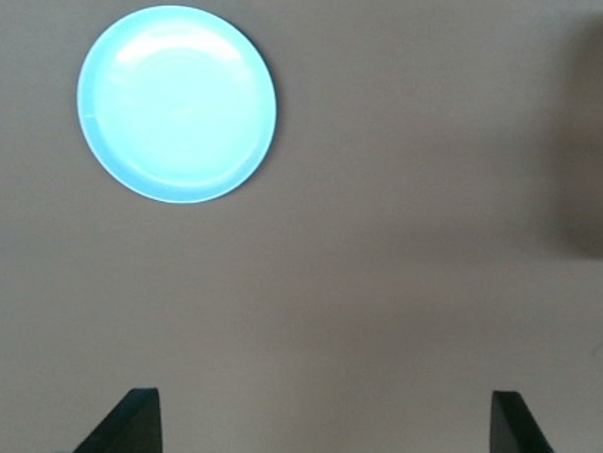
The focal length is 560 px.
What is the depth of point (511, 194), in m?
0.588
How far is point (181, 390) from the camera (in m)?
0.618
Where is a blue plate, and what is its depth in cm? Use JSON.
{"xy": [177, 91], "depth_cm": 53.8}
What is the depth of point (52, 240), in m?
0.571
